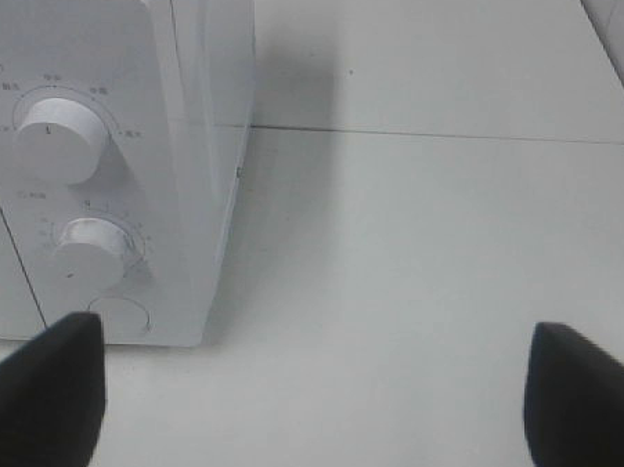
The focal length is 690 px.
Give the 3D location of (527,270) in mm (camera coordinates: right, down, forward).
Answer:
(155, 26, 498)

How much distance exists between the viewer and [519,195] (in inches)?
21.80

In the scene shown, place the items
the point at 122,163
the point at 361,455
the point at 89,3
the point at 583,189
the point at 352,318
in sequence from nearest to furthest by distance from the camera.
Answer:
1. the point at 89,3
2. the point at 122,163
3. the point at 361,455
4. the point at 352,318
5. the point at 583,189

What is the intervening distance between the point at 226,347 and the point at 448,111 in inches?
12.48

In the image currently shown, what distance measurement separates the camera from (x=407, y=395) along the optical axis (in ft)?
1.40

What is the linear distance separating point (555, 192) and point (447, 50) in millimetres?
222

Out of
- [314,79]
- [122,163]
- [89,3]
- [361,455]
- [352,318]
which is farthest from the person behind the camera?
[314,79]

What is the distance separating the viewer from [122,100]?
0.999 ft

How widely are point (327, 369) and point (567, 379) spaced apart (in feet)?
1.09

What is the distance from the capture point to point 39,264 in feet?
1.25

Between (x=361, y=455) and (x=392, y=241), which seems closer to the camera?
(x=361, y=455)

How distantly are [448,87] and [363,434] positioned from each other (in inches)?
14.66

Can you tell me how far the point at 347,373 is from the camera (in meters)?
0.44

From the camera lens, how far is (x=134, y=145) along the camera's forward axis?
32.2 cm

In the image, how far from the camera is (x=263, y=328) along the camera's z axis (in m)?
0.46

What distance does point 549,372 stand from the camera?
118 millimetres

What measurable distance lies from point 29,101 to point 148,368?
0.20 m

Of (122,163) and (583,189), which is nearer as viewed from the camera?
(122,163)

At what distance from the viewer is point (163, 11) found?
0.29m

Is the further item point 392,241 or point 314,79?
point 314,79

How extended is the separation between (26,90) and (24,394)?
248 millimetres

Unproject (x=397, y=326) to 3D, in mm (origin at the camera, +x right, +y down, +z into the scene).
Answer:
(57, 61, 462)

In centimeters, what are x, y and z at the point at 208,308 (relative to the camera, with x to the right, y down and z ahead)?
(-6.4, 4.6, 43.4)
